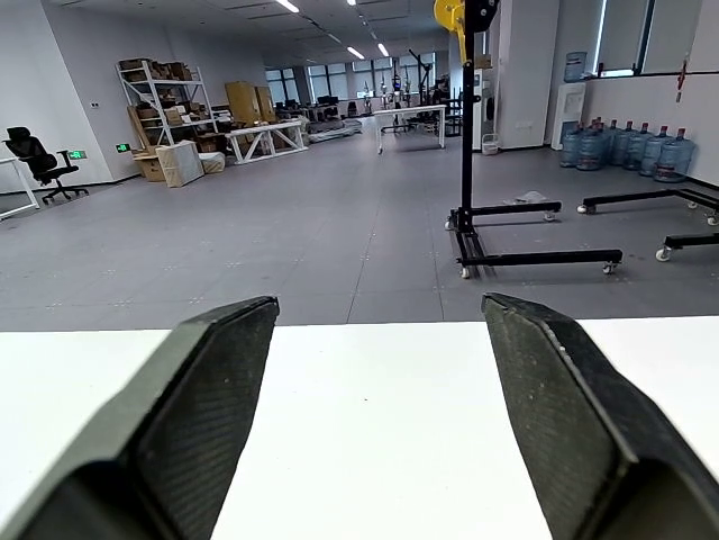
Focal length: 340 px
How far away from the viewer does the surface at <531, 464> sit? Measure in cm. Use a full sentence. The picture puts the surface at <531, 464> at a depth of 7.4 centimeters.
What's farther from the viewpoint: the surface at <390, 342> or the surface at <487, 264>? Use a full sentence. For the surface at <390, 342> versus the surface at <487, 264>, the deeper object is the surface at <487, 264>.
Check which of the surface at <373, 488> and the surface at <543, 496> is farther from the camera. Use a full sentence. Of the surface at <373, 488> and the surface at <543, 496>, the one farther from the camera is the surface at <373, 488>.
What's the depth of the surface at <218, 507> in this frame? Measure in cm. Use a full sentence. The camera sees the surface at <218, 507> at a depth of 7.1 centimeters.
